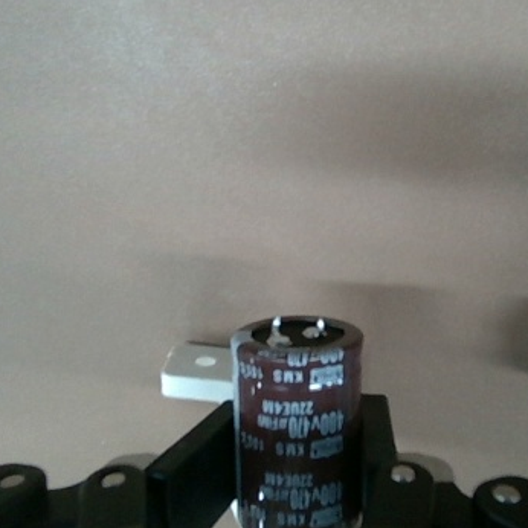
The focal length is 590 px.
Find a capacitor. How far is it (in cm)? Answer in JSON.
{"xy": [295, 363], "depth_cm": 12.2}
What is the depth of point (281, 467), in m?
0.12
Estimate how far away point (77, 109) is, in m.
0.18
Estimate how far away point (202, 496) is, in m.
0.12
